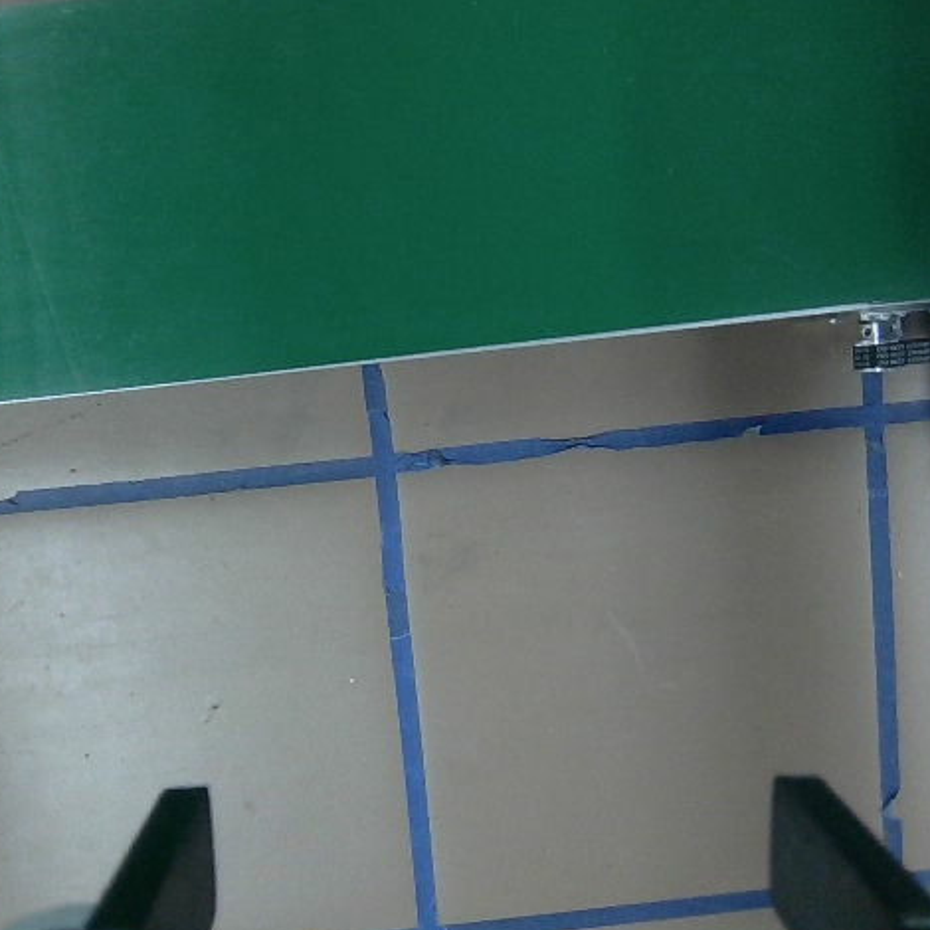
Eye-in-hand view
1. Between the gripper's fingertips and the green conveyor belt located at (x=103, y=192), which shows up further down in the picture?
The gripper's fingertips.
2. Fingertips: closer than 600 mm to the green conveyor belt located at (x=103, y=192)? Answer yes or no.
Yes.
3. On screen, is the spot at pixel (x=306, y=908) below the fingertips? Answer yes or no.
Yes.
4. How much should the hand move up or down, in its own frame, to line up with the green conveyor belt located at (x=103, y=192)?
Up: 142 mm.
